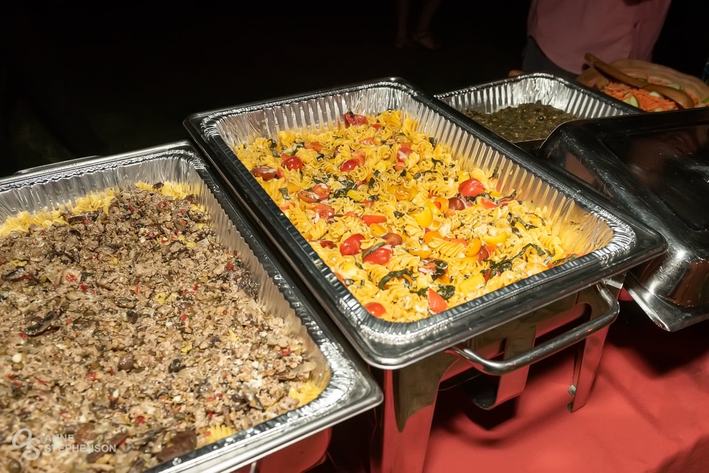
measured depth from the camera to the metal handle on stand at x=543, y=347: 65 cm.
